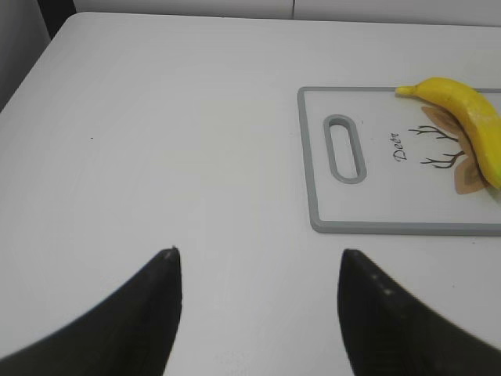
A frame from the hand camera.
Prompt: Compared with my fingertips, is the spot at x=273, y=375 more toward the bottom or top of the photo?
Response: bottom

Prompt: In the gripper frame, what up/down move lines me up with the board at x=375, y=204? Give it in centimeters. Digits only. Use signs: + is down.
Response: 9.7

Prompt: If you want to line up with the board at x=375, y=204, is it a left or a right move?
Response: right

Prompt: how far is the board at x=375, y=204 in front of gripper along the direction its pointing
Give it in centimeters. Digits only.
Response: 27.1

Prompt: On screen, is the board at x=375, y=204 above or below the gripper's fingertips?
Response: above

